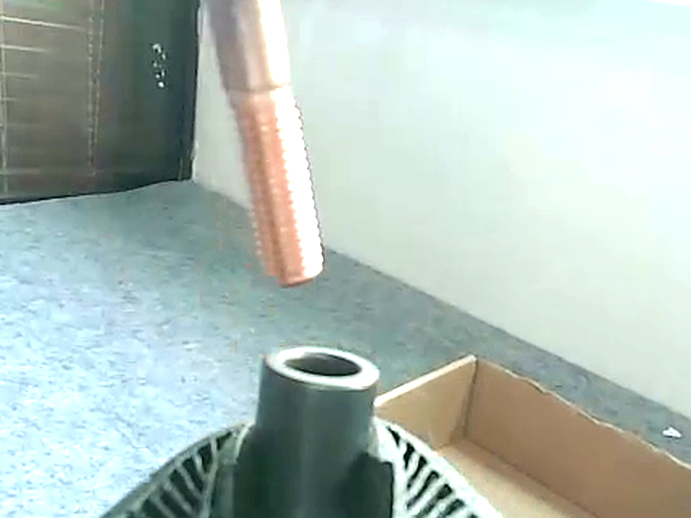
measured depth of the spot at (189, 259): 60.5 centimetres
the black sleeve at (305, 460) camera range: 10.6 centimetres
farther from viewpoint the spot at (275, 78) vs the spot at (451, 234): The spot at (451, 234)
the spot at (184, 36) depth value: 74.7 centimetres
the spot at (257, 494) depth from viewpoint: 11.2 centimetres
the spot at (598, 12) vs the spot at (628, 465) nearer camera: The spot at (628, 465)
